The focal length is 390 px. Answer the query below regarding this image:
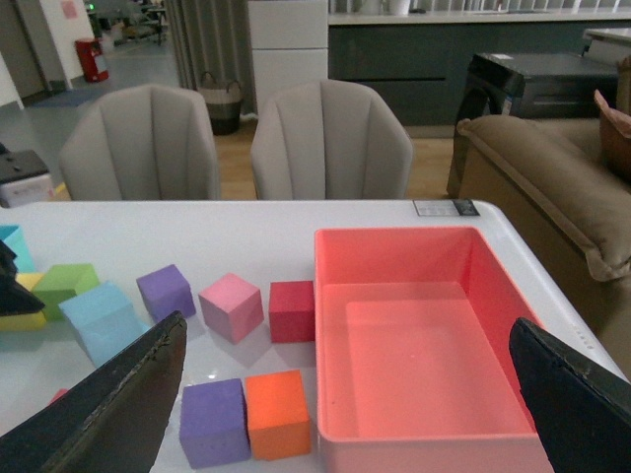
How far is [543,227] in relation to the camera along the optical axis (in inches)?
46.46

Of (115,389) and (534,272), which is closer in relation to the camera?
(115,389)

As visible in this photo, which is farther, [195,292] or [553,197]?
[553,197]

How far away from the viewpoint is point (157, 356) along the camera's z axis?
3.26 inches

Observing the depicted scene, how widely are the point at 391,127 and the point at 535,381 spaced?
3.329ft

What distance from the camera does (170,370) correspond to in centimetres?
8.9

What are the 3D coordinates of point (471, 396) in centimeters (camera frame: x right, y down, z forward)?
(18.7, 18.6, 46.6)

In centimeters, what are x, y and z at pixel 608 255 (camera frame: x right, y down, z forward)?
(67.6, 3.4, 89.6)

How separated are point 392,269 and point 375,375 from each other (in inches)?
7.43

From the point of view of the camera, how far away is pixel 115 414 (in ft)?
0.23

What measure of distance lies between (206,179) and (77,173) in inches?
14.67

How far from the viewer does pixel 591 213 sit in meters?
0.99

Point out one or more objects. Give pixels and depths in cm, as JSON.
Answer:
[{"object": "red bin", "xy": [414, 334], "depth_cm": 55.0}]

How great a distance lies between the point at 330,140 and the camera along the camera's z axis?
1.08 meters

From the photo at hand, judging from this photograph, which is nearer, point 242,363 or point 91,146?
point 242,363

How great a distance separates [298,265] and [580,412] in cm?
62.3

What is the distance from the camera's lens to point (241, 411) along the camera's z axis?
1.262 feet

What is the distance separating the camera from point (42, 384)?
0.49 metres
